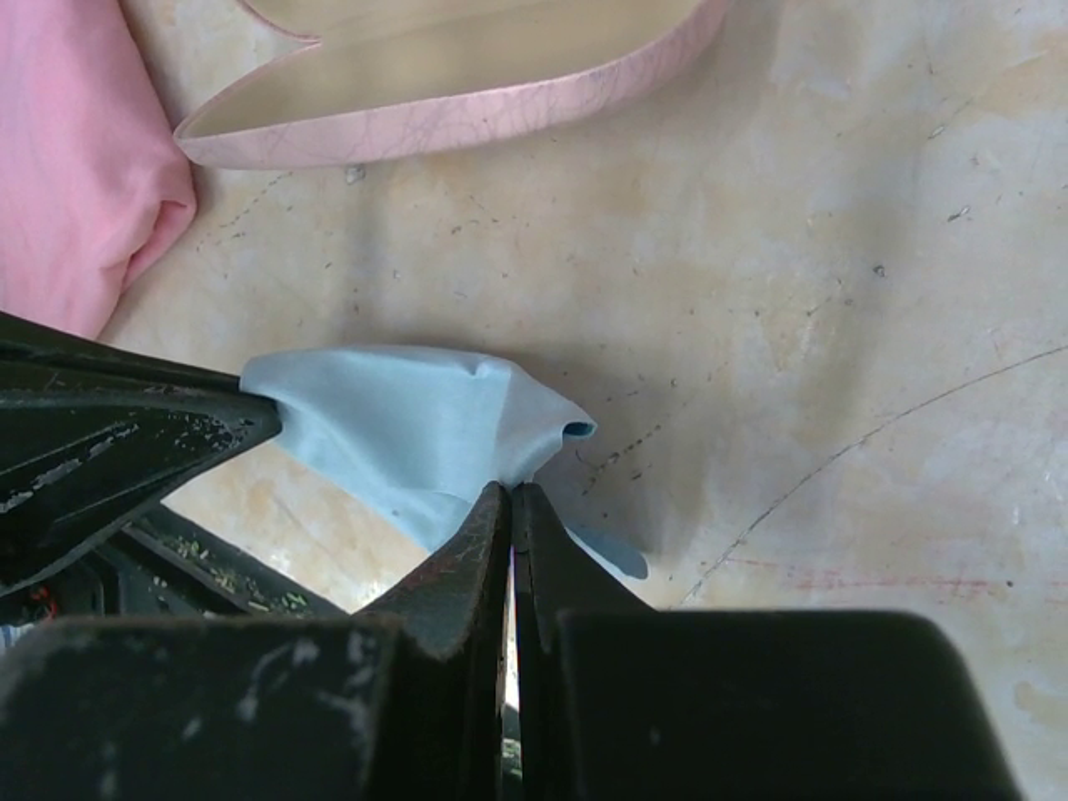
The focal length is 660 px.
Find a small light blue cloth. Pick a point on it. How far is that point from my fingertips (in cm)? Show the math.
Where the fingertips would meet: pixel (517, 495), depth ≈ 14.9 cm
Small light blue cloth: pixel (409, 426), depth ≈ 19.7 cm
Forward = object depth − fingertip depth = 19.7 − 14.9 = 4.8 cm
Right of the fingertips ≈ -3.4 cm
Down from the fingertips ≈ -1.4 cm
Distance = √(forward² + right² + down²) = √(4.8² + (-3.4)² + (-1.4)²) = 6.0 cm
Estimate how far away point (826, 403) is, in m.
0.152
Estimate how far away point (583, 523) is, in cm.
19.2
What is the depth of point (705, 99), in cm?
15.6
